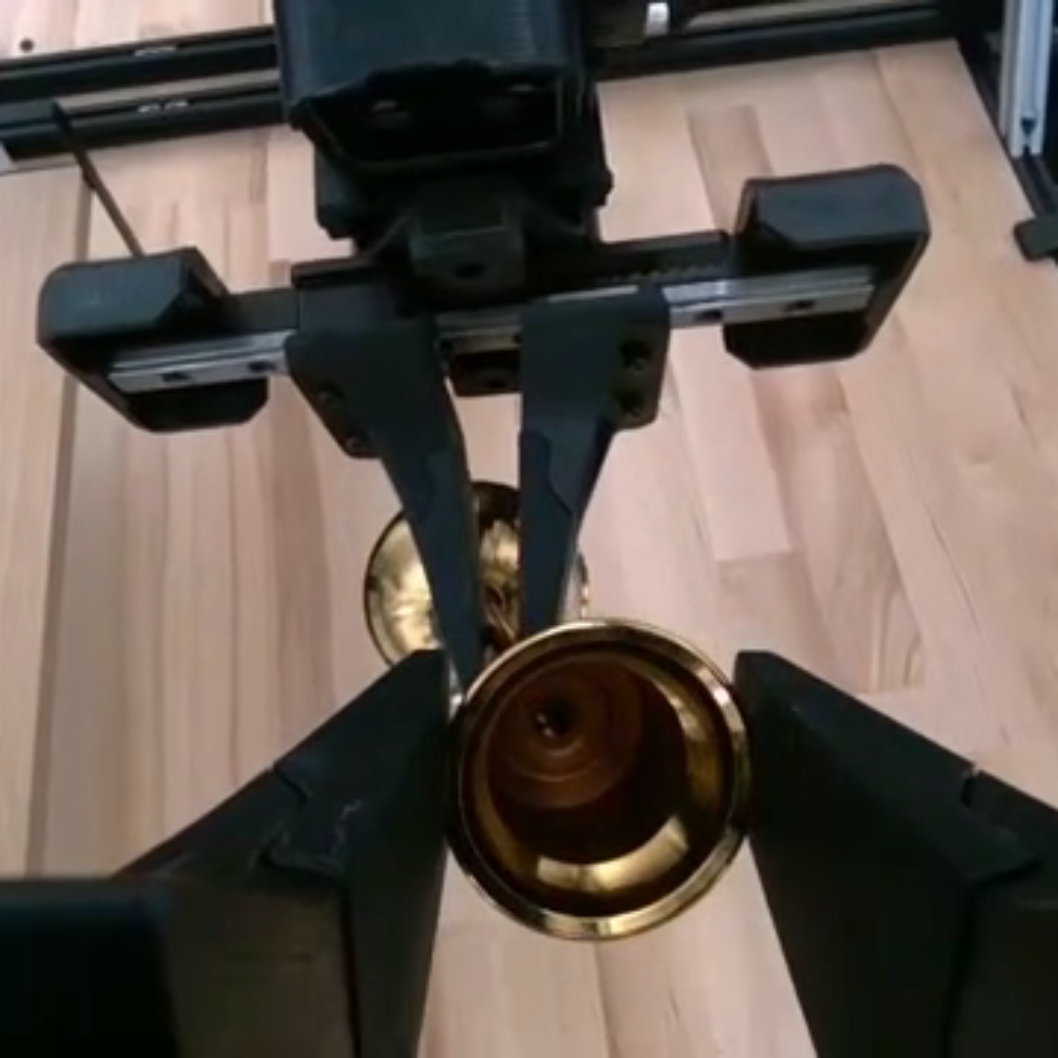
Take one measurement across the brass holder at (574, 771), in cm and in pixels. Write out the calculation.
Physical span ~ 3.2 cm
Edge pixels: (598, 940), (608, 622)
Span in the image = sqrt((608 - 598)**2 + (940 - 622)**2) = 318 px
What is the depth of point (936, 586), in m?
0.491
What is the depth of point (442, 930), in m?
0.434
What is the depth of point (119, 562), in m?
0.516
